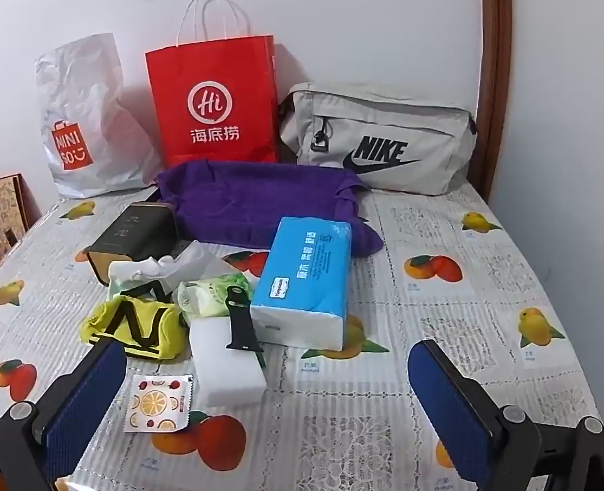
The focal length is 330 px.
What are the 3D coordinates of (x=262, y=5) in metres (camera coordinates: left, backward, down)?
(0.067, -0.555, -0.495)

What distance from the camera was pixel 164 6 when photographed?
533 mm

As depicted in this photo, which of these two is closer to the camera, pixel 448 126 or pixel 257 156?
pixel 448 126

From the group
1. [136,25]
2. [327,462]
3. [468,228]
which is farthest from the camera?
[136,25]

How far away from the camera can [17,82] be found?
0.568 meters

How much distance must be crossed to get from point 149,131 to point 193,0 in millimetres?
322

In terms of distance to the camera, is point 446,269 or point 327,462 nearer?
point 327,462

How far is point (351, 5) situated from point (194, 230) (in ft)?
1.823

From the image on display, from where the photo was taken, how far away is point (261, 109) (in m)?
0.580

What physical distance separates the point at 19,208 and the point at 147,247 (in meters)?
0.753

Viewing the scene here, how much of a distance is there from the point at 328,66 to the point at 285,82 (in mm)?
98

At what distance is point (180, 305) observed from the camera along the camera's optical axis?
0.316 m

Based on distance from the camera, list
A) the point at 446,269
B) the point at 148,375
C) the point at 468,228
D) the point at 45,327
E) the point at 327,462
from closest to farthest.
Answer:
the point at 327,462 < the point at 148,375 < the point at 45,327 < the point at 446,269 < the point at 468,228

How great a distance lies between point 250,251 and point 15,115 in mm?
825

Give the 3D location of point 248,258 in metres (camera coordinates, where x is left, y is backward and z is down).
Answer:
(0.072, -0.447, 0.018)

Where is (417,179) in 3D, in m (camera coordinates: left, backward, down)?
(-0.214, -0.583, -0.120)

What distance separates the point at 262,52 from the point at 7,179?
847mm

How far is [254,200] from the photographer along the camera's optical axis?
566 mm

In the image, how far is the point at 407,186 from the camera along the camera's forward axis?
1.948 feet

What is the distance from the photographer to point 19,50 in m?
0.518

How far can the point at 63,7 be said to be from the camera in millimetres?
484

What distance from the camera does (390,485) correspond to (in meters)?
0.210

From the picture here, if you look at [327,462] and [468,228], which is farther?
[468,228]
